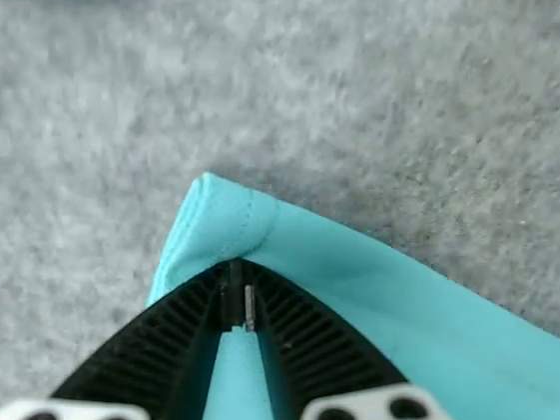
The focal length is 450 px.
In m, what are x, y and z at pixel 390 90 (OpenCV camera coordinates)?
(0.026, -0.028, 0.106)

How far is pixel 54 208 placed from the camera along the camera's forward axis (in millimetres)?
108

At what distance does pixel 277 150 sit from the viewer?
109 millimetres

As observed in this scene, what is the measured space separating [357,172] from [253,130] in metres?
0.028

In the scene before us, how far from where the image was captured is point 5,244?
0.111 meters

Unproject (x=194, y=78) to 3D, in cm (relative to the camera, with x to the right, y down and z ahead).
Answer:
(-1.9, -2.9, 10.0)

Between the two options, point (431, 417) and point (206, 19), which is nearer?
point (431, 417)

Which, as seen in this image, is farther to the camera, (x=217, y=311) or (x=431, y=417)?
(x=217, y=311)

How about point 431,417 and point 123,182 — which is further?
point 123,182

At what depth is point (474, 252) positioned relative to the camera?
12.5 cm

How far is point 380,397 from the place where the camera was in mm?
79

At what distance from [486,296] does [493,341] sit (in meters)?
0.013

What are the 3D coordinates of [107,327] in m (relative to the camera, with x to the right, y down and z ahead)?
(-0.047, 0.032, 0.123)

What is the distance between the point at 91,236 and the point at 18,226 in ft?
0.057

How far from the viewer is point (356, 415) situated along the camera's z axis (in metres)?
0.075

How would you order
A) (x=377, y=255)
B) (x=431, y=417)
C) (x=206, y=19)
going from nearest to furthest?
(x=431, y=417), (x=206, y=19), (x=377, y=255)

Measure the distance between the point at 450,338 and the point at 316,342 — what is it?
0.056 meters

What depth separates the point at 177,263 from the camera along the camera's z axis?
0.116 meters

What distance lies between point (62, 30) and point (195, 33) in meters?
0.028

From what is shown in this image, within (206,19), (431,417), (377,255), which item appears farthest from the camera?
(377,255)

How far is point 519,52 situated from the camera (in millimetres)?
106

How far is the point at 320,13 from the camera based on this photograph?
9.8 centimetres
